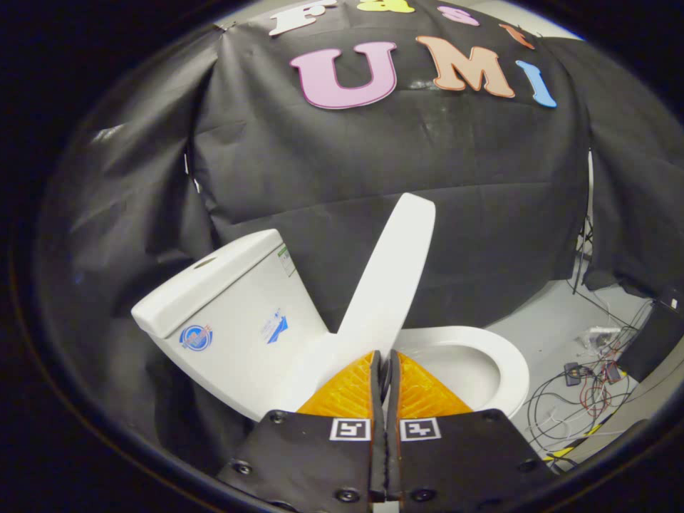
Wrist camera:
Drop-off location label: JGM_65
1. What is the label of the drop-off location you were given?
The drop-off location label is JGM_65.
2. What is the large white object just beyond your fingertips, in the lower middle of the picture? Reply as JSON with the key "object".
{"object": "toilet"}
3. Tell me by how much pixel (x=249, y=173) is farther from the camera than the tank at (x=230, y=313). [cm] No need to be exact.
27 centimetres
4. What's the distance to pixel (x=558, y=145) from the camera position? [cm] No need to be exact.
47 centimetres
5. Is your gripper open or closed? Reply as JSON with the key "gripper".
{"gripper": "closed"}
6. Is pixel (x=401, y=172) at less than 80 centimetres from the camera? Write 1 for yes and 0 for no.
1
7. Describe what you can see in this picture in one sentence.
A gripper with orange fingers is in front of a white toilet with its lid raised, against a black cloth backdrop with colorful letters on it, and there are tangled cables on the floor to the right.
